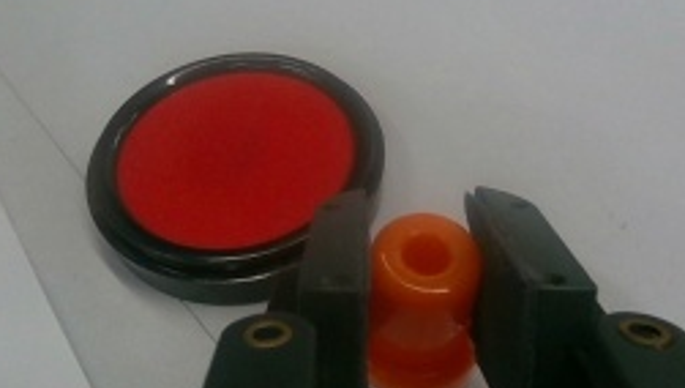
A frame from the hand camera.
- Depth of the glossy orange plastic stamp at (421, 310) from the viewer? Round it. Write numbers in words.
- eight centimetres
- Depth of the spot at (440, 116) from the viewer? Round it. Write numbers in words.
- sixteen centimetres
- Depth of the spot at (427, 260) from the viewer? Round it. Write numbers in words.
- nine centimetres
- Depth of the spot at (178, 110) from the viewer? Round it. Write numbers in words.
- fifteen centimetres
- Depth of the spot at (618, 342) from the viewer? Round it. Write numbers in words.
- six centimetres
- Depth of the spot at (88, 337) from the viewer? Round it. Write numbers in words.
- thirteen centimetres
